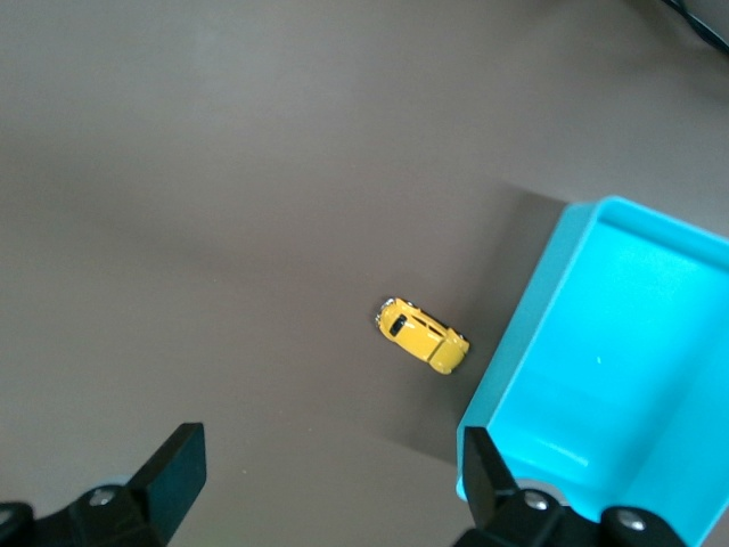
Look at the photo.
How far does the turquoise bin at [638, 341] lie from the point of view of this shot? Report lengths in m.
That's 0.489 m.
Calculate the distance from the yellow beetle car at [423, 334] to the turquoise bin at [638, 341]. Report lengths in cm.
My estimate is 24.3 cm.
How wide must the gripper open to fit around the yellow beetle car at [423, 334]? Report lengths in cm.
Around 4.7 cm, I'd say.
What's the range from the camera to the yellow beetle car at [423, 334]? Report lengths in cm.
Around 47.6 cm.
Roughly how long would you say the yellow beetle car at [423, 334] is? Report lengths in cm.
I'd guess 10.8 cm.
